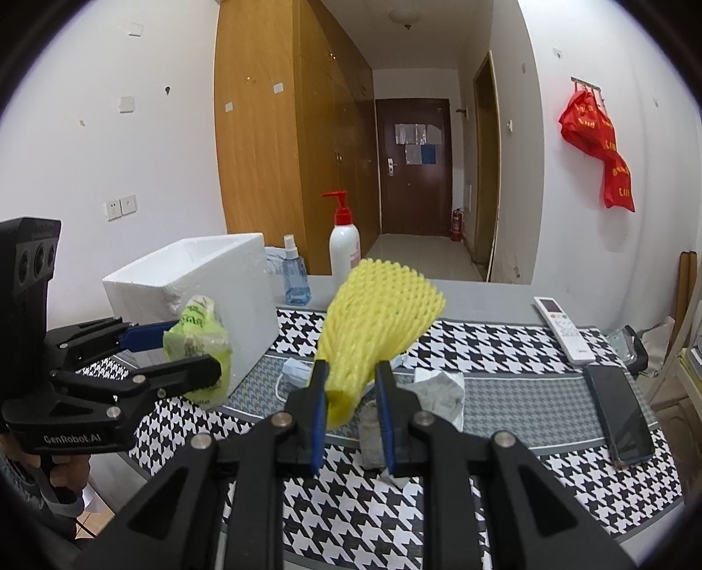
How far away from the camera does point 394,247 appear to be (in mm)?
3293

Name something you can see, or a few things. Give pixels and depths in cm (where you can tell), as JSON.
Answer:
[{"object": "blue face mask", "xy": [299, 368], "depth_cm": 27.4}, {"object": "red-pump lotion bottle", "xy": [345, 250], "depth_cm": 39.6}, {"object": "grey rag", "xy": [439, 386], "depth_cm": 25.0}, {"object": "white remote control", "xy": [564, 329], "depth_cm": 32.0}, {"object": "dark phone", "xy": [619, 417]}, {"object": "blue spray bottle", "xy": [295, 276], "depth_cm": 47.3}]

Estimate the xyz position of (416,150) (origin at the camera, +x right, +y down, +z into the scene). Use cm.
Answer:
(89.5, -204.2, 324.1)

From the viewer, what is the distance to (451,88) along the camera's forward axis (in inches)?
104.94

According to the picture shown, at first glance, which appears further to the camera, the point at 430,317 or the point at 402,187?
the point at 402,187

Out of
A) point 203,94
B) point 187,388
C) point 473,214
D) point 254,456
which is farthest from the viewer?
point 473,214

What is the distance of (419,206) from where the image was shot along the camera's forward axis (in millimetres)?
3596

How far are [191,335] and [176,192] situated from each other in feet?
4.82

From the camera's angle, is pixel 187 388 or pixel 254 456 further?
pixel 187 388

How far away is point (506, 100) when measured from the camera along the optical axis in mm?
1185

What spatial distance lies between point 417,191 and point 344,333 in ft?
12.56

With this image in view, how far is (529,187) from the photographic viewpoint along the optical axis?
1.12 metres

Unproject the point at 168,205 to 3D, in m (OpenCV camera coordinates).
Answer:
(-0.967, -0.493, 1.122)

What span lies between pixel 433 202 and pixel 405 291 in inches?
149.55

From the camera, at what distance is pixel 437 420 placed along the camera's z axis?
7.7 cm

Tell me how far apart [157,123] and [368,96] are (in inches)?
110.01

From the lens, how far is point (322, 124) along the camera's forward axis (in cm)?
154.7

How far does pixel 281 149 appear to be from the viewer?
1.30 meters
